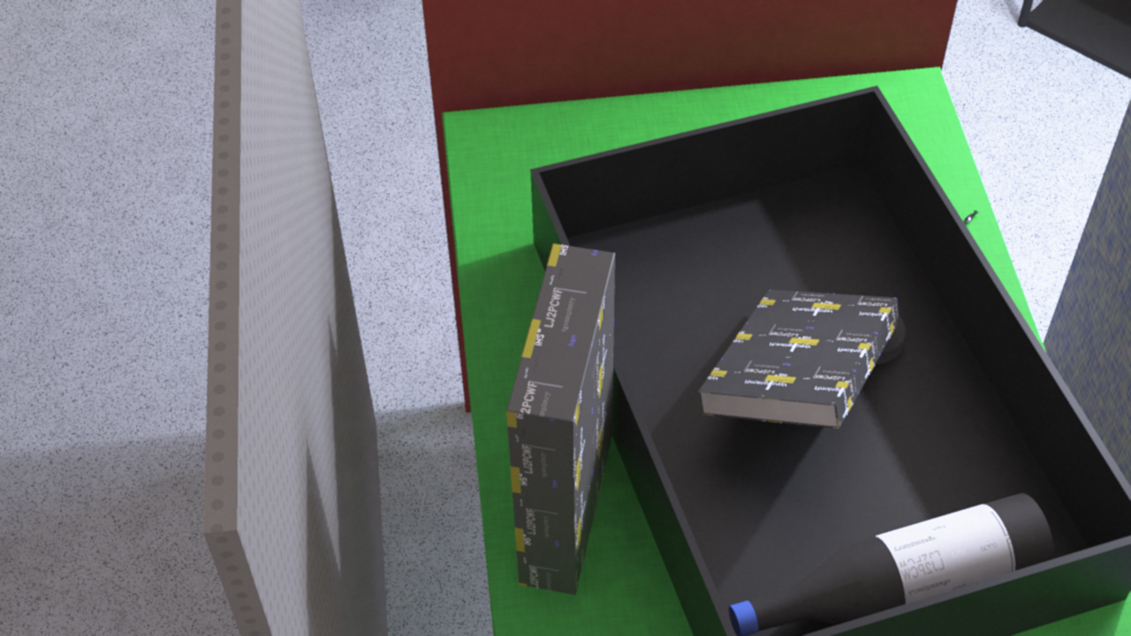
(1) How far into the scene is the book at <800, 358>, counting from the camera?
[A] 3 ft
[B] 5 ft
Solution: B
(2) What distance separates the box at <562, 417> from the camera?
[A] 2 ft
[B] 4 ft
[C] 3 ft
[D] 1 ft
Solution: B
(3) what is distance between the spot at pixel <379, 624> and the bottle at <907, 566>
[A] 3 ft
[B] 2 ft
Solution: A
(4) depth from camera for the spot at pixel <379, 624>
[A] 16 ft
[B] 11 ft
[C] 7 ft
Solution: C
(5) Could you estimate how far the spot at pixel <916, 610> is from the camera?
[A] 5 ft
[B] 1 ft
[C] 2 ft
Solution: A
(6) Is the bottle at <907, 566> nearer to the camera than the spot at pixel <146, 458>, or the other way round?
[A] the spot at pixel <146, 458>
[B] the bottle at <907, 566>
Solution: B
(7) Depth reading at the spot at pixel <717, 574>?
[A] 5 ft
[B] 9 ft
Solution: A
